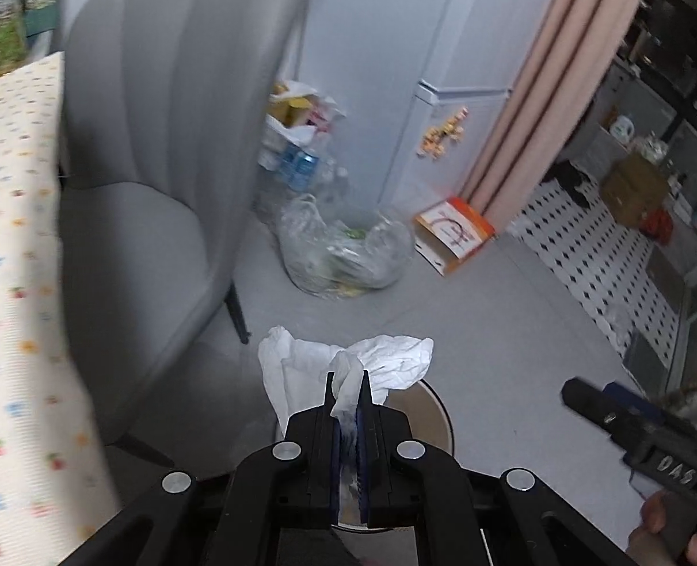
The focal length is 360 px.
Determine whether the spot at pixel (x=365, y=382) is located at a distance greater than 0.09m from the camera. Yes.
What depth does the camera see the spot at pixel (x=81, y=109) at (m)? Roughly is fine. 0.44m.
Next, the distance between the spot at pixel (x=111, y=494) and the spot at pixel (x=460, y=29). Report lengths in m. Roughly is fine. 0.87m.
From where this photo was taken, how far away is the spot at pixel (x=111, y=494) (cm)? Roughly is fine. 11cm.
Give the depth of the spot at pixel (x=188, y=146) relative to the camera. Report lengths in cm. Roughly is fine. 48cm.
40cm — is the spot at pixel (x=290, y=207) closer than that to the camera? No.
